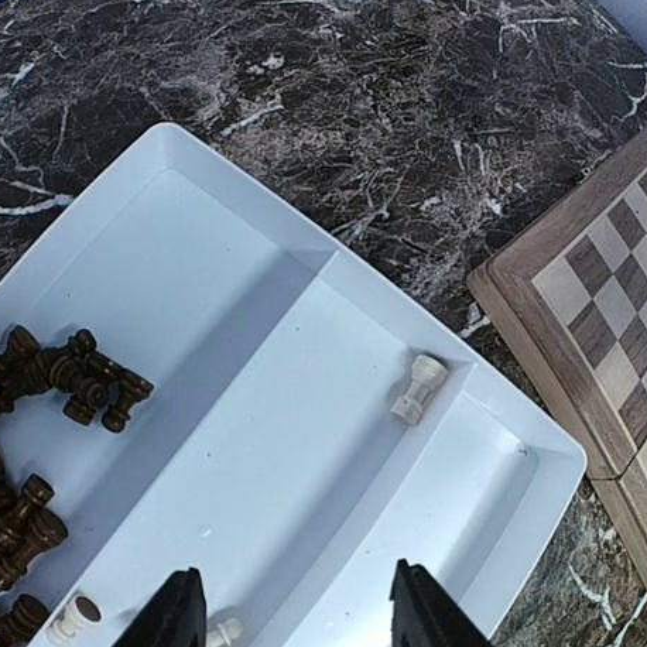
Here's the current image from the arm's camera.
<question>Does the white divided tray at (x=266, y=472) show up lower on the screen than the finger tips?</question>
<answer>no</answer>
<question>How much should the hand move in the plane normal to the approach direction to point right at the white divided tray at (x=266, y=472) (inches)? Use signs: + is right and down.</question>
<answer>[-0.5, 2.2]</answer>
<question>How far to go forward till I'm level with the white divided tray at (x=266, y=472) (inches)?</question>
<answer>4.2</answer>
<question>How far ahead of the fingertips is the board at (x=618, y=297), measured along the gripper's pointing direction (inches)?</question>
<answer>6.8</answer>
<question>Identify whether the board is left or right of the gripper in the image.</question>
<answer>right</answer>
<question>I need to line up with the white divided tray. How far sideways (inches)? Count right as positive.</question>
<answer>-0.5</answer>
